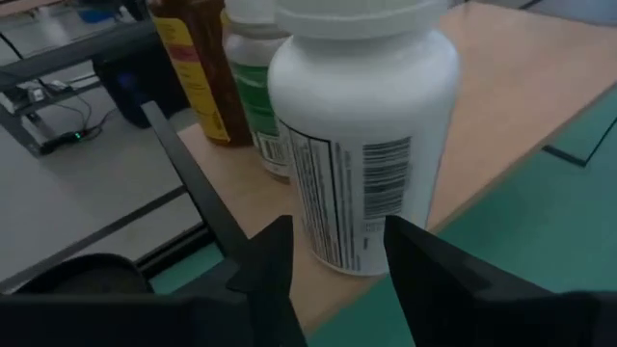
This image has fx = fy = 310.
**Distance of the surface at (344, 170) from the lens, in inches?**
4.2 in

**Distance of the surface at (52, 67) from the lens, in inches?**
78.6 in

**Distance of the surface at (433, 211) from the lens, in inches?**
7.0 in

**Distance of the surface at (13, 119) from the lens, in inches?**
83.1 in

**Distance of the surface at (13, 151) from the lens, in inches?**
91.4 in

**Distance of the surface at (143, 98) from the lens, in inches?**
85.1 in

